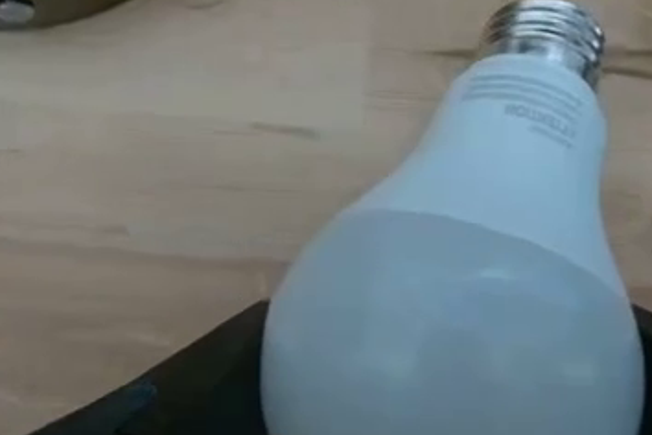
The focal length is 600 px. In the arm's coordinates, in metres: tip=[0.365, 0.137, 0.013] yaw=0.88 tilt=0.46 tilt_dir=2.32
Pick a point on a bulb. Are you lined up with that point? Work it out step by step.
Bulb: at (454, 364)
Where the gripper would land: (451, 321)
Gap right in the image ~ -0.006 m
Gap up in the image ~ -0.002 m
Image right, in the arm's axes = (cos(yaw), sin(yaw)) = (cos(0.88), sin(0.88)) = (0.637, 0.771)
Image up, in the arm's axes = (-sin(yaw), cos(yaw)) = (-0.771, 0.637)
Move = gap right * image right + gap up * image up = -0.006 * (0.637, 0.771) + (-0.002) * (-0.771, 0.637) = (-0.002, -0.006) m
Target = tip + move = (0.365, 0.137) + (-0.002, -0.006) = (0.363, 0.131) m
Distance to move = sqrt((-0.002)**2 + (-0.006)**2) = 0.006 m
Lined up (within 0.02 m)? 0.006 < 0.02, so yes
